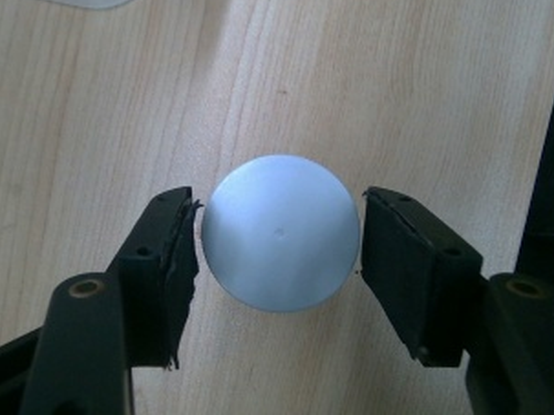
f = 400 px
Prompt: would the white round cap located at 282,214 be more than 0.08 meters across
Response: no

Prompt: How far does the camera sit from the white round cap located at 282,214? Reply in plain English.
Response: 0.084 meters.

